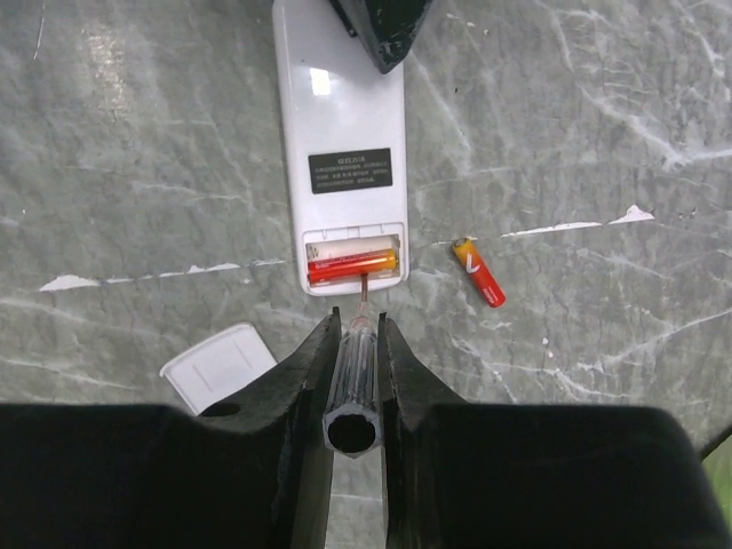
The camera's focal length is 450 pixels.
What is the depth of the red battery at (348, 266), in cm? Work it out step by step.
Physical size: about 4.3 cm
Opposite edges: (308, 273), (396, 259)
Size in pixels = sqrt((396 - 308)^2 + (273 - 259)^2) = 89 px
Distance from the camera = focal length * physical size / size in pixels = 450 * 4.3 / 89 = 21.7 cm
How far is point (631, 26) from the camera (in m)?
0.232
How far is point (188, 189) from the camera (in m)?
0.204
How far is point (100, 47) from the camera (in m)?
0.182
